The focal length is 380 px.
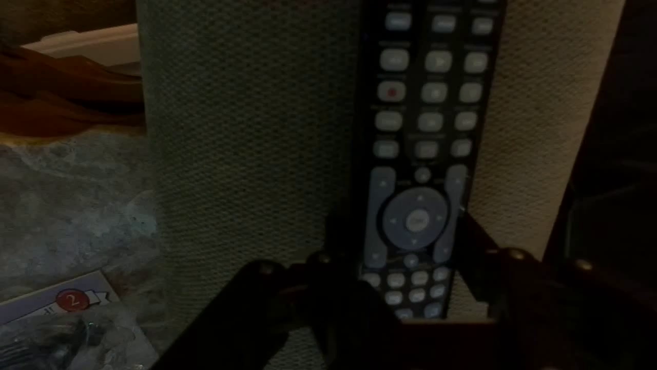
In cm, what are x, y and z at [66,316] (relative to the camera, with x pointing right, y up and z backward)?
(-23.4, -11.4, -33.3)

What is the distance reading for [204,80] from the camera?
15.9 centimetres

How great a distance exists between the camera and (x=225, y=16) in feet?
0.481

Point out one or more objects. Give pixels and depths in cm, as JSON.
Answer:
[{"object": "armrest fabric", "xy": [247, 128], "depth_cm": 16.1}, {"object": "remote", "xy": [428, 124], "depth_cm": 13.4}]

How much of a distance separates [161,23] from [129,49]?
1.848ft

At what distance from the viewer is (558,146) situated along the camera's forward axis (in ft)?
0.592

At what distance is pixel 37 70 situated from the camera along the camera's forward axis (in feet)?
1.292

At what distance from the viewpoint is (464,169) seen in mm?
143

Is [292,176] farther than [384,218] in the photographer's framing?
Yes

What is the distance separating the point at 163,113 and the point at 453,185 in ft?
0.441

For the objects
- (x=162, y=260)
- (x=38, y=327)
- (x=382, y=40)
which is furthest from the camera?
(x=38, y=327)

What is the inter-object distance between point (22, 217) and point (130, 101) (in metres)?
0.166

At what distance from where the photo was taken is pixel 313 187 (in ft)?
0.543

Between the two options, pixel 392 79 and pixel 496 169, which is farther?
pixel 496 169

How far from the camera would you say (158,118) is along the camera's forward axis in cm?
18.2

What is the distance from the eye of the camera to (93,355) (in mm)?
337

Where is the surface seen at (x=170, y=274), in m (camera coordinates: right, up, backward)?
(-0.092, -0.050, -0.216)

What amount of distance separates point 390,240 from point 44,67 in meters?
0.437
